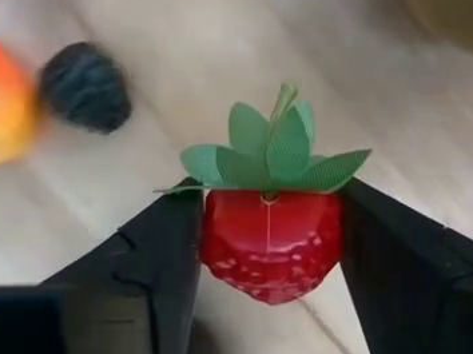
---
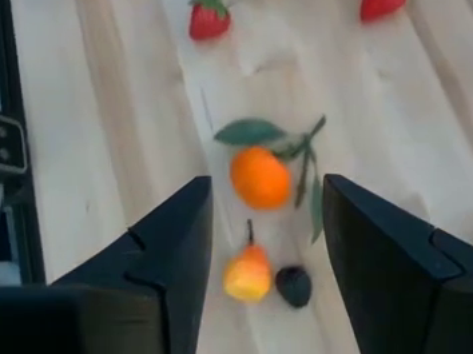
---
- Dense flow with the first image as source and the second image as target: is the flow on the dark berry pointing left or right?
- Right
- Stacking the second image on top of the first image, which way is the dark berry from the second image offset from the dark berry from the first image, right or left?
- Right
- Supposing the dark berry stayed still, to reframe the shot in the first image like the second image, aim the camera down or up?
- Up
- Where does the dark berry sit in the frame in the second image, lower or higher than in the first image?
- Lower
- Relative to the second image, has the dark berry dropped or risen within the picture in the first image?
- Risen
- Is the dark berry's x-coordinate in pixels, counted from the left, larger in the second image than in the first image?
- Yes
